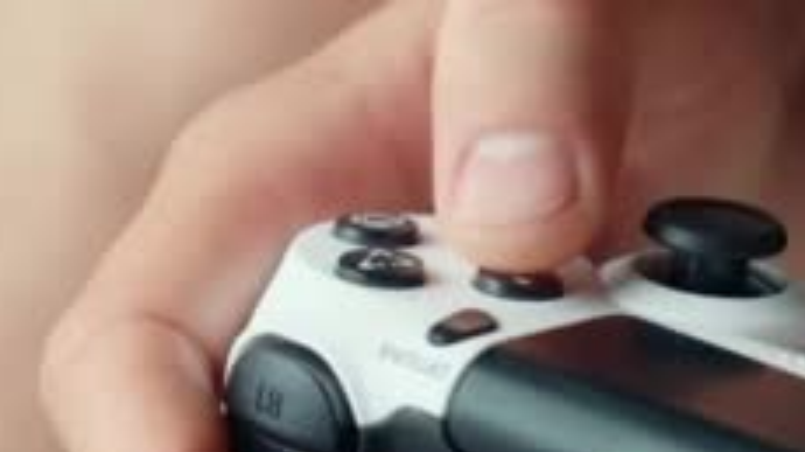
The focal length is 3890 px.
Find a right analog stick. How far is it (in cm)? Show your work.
Pixel: (715, 247)
Edge pixels: (645, 229), (778, 254)
Size in pixels = √((778 − 645)² + (254 − 229)²) = 135 px
Physical size ≈ 1.9 cm
Distance = focal length × physical size ÷ size in pixels = 3890 × 1.9 ÷ 135 = 54.7 cm
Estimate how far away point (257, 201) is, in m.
0.578
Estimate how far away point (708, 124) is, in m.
0.651
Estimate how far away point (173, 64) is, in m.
0.659
